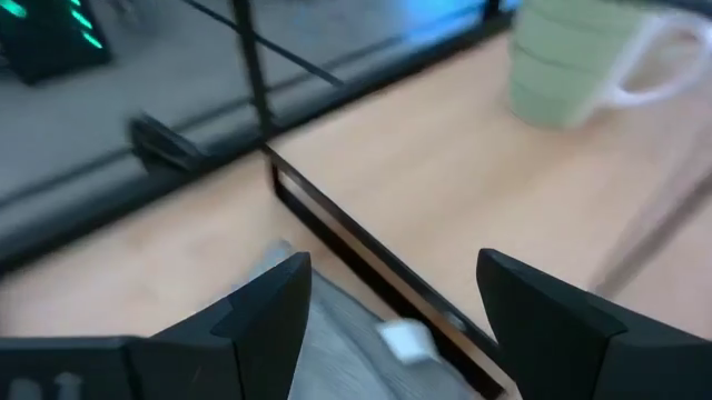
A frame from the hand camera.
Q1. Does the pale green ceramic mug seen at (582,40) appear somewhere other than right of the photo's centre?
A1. No.

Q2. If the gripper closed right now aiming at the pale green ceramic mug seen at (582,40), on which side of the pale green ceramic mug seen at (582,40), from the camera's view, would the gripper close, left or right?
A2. Left.

